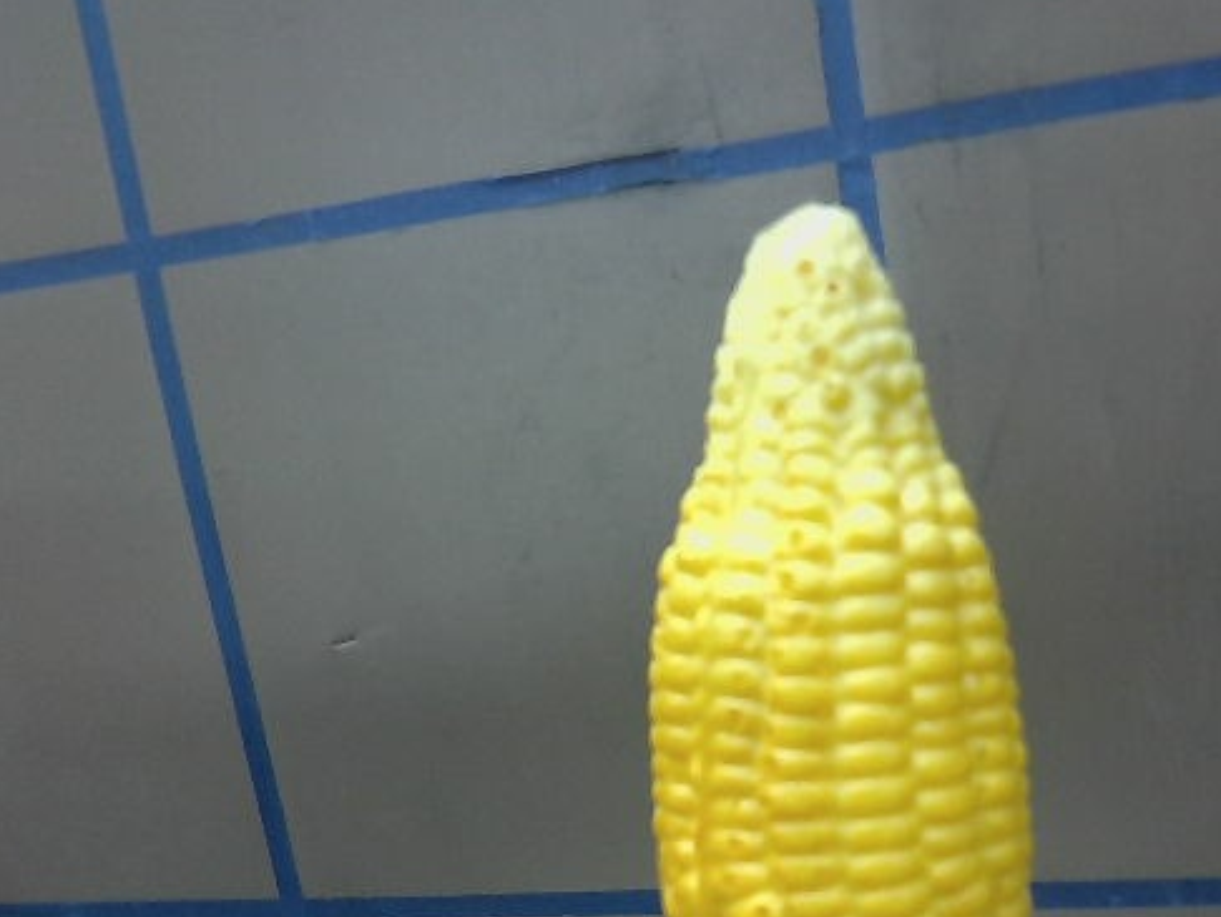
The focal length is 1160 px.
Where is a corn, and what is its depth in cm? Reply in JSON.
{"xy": [835, 732], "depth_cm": 12.2}
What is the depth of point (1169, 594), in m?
0.346
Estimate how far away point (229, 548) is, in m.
0.406
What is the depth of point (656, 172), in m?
0.348
